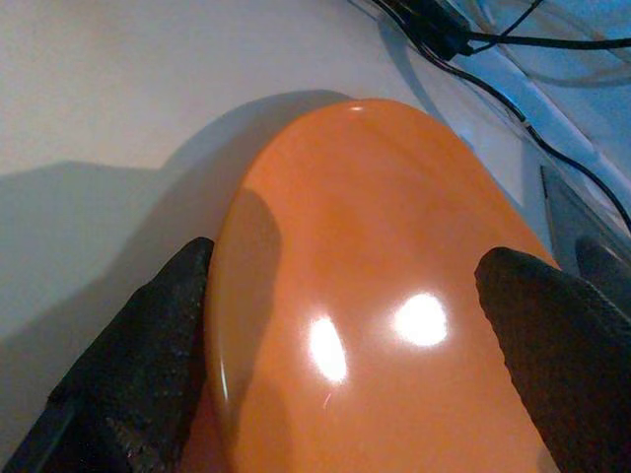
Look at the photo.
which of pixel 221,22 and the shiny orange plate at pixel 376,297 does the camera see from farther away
pixel 221,22
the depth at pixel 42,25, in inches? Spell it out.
five inches
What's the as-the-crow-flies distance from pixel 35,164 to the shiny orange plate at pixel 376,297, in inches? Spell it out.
five inches
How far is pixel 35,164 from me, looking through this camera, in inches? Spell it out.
four inches
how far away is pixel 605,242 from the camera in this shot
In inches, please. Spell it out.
sixteen inches
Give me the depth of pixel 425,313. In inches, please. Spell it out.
six inches
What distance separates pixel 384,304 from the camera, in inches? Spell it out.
six inches
